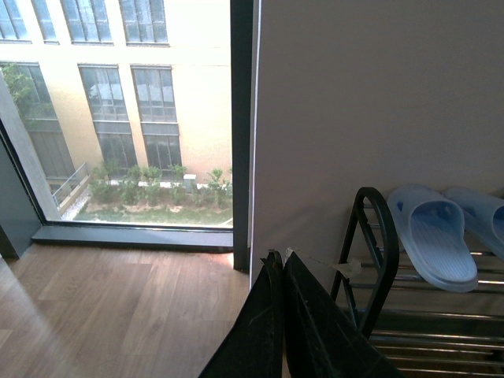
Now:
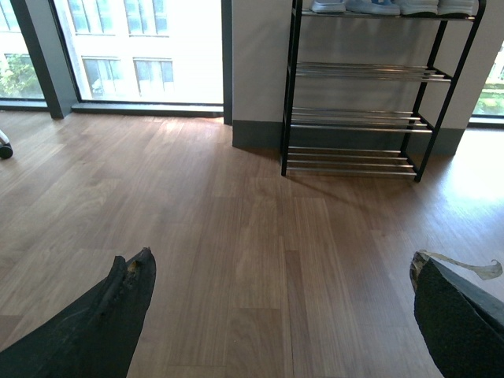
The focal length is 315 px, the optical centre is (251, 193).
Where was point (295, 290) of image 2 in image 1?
hidden
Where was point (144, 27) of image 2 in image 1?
[141, 35]
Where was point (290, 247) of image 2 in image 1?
hidden
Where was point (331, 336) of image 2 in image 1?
hidden
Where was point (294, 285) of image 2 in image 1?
hidden
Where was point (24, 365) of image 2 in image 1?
on the gripper
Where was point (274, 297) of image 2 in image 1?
hidden
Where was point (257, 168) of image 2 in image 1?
hidden
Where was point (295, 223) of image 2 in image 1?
hidden
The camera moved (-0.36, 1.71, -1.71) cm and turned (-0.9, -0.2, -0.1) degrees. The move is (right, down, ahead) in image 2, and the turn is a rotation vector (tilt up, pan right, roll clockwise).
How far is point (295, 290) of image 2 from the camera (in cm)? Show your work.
In image 1: hidden, so can't triangulate
Depth by eye ≈ 67.7 cm
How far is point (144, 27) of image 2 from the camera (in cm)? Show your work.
In image 1: (141, 35)
Lens distortion: small
Corrected for the turn = (141, 35) rotated by (0.9, 0.2, 0.1) degrees = (142, 29)
Shift in x = 142 - 144 = -2 px, too small to triangulate
Depth by eye ≈ 149.5 cm
